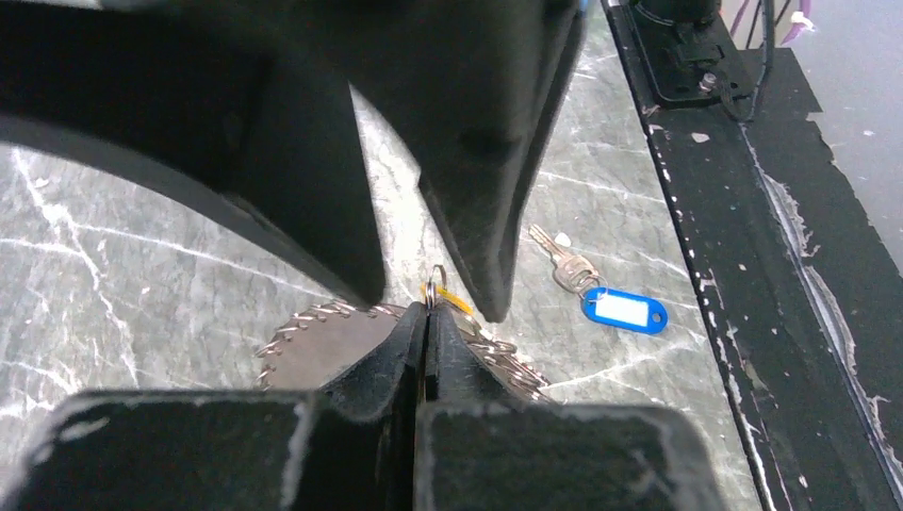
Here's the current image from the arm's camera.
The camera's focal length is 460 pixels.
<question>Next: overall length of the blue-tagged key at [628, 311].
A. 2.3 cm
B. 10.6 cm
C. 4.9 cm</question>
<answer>C.</answer>
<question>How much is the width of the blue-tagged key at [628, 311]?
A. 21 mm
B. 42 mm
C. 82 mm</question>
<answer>A.</answer>
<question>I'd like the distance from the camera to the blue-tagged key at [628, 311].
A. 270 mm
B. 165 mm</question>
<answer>A.</answer>
